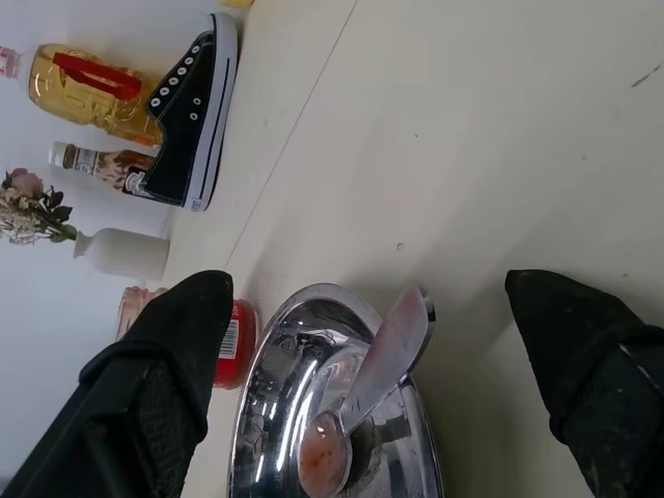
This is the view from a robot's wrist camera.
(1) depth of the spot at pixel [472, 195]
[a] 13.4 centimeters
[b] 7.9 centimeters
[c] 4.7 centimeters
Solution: [a] 13.4 centimeters
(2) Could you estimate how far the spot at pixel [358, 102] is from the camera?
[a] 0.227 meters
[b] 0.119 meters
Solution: [a] 0.227 meters
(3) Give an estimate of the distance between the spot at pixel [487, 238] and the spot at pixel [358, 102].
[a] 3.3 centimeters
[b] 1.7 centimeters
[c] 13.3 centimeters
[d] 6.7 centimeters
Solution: [c] 13.3 centimeters
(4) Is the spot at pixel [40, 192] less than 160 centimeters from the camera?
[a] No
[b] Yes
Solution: [b] Yes
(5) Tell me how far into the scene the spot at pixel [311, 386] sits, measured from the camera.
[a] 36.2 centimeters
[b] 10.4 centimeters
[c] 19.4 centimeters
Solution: [c] 19.4 centimeters
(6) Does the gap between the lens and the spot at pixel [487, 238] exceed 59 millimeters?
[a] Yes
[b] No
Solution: [a] Yes
